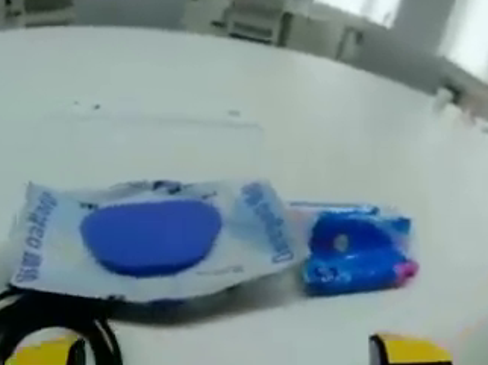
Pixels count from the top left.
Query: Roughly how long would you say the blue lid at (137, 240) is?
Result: I'd guess 10.1 centimeters.
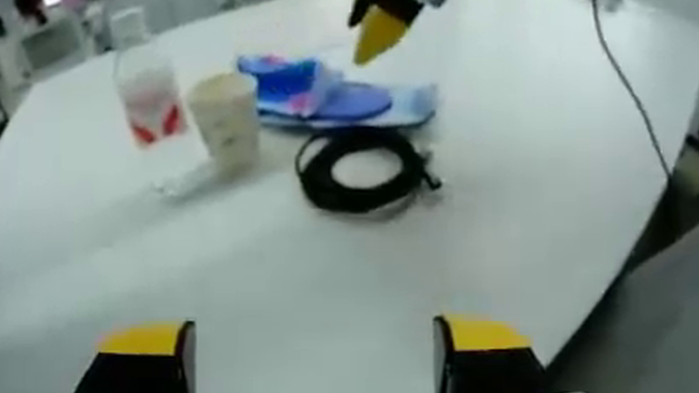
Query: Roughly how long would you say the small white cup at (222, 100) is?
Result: I'd guess 9.8 centimeters.
